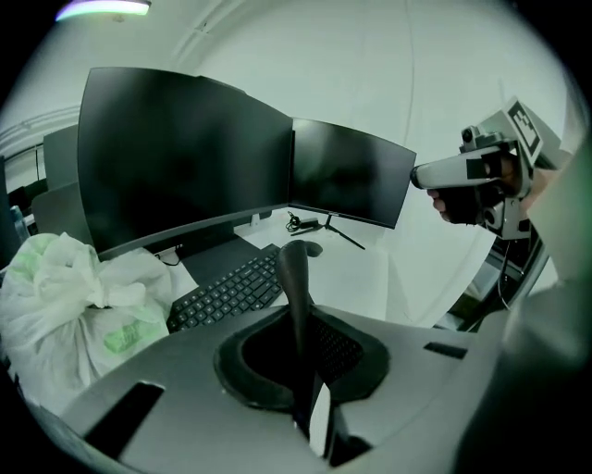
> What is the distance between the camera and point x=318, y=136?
The depth is 19.0 inches.
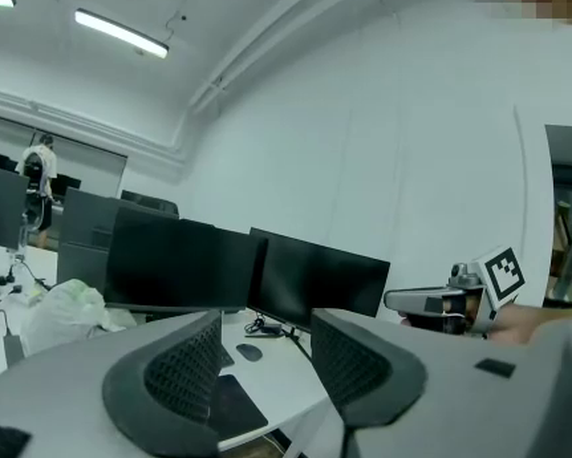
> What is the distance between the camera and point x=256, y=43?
The depth is 58.3 inches.
